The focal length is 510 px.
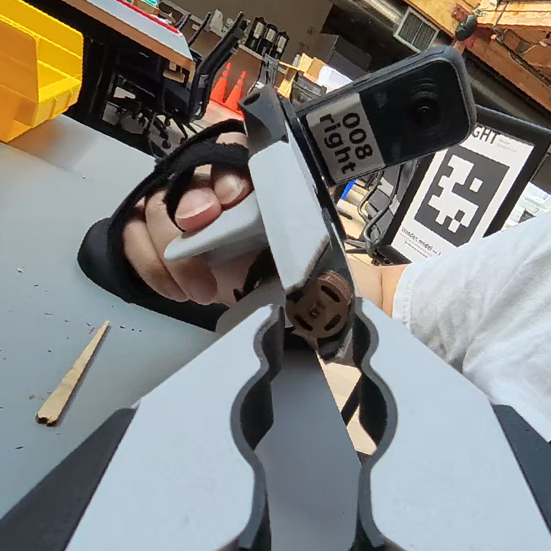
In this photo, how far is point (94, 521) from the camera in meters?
0.072

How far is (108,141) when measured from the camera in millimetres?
728

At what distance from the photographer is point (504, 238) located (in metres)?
0.405

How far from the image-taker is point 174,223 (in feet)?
0.679

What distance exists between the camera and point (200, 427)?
8.9 cm

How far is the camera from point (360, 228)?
305.2 cm

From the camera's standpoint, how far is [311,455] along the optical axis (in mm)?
304

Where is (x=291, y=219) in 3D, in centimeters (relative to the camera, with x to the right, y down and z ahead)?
(0.6, -1.5, 15.5)

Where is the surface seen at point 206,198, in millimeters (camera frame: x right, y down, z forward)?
(-23, -26, 193)

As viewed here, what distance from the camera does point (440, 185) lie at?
95.0 cm

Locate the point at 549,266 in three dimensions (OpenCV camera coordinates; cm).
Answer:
(19.6, -0.5, 34.9)

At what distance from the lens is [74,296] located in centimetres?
34.9
